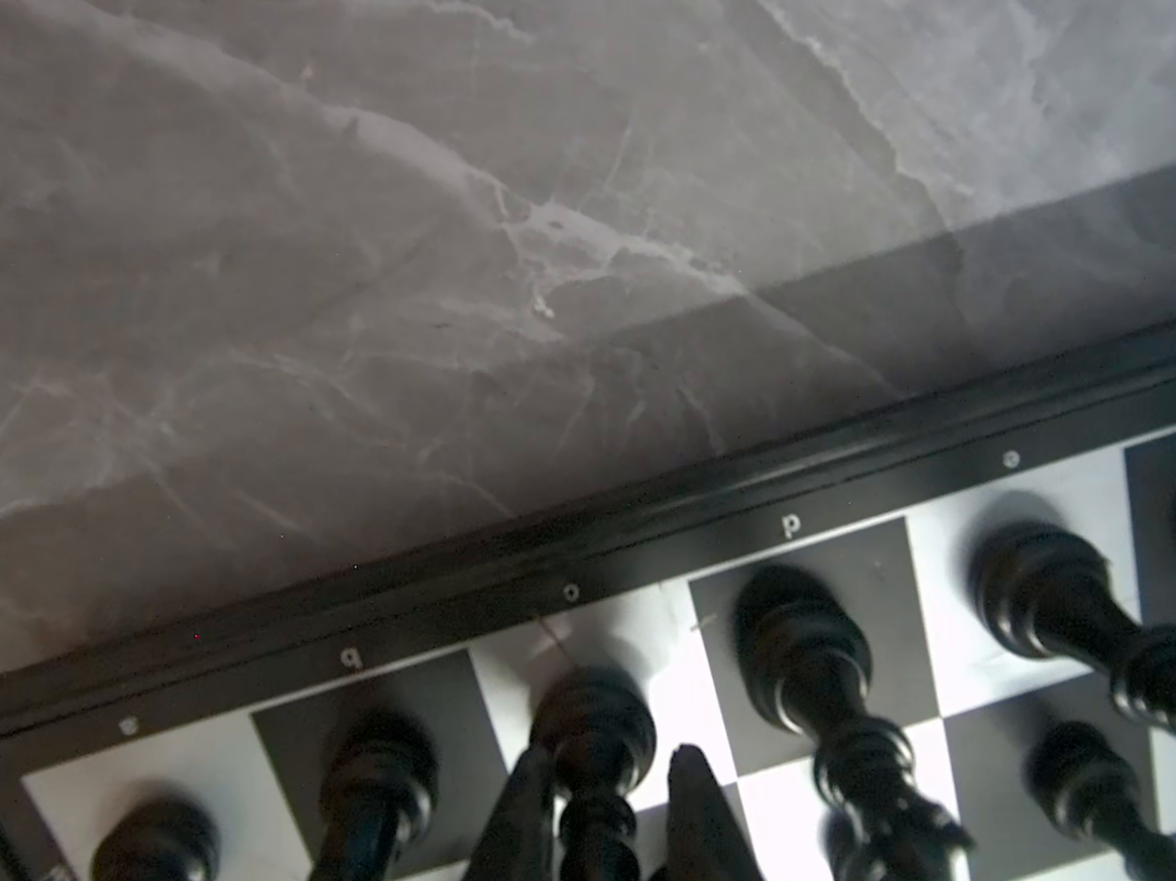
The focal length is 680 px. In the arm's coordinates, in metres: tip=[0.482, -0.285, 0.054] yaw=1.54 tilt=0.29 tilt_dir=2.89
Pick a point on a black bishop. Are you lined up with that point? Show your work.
Black bishop: pixel (589, 727)
Where the gripper would land: (607, 791)
Offset right in the image ~ -0.002 m
Offset up in the image ~ 0.003 m
Image right, in the arm's axes = (cos(yaw), sin(yaw)) = (cos(1.54), sin(1.54)) = (0.031, 1.000)
Image up, in the arm's axes = (-sin(yaw), cos(yaw)) = (-1.000, 0.031)
Move = offset right * image right + offset up * image up = -0.002 * (0.031, 1.000) + 0.003 * (-1.000, 0.031) = (-0.003, -0.002) m
Target = tip + move = (0.482, -0.285) + (-0.003, -0.002) = (0.479, -0.287) m
Length of the move = sqrt((-0.003)**2 + (-0.002)**2) = 0.004 m
Lined up (within 0.02 m)? 0.004 < 0.02, so yes
